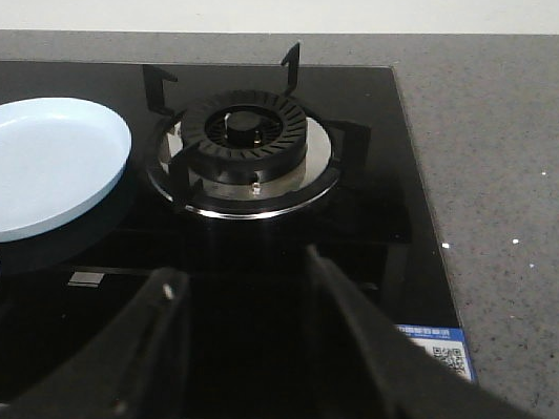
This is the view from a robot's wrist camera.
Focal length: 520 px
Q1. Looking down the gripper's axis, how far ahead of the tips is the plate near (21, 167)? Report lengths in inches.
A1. 12.8

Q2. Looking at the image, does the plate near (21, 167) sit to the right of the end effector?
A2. no

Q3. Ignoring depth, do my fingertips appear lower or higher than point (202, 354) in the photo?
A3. higher

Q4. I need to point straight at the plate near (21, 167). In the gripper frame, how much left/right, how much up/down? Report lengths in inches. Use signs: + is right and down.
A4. -7.5, 3.7

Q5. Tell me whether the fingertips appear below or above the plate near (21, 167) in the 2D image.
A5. below

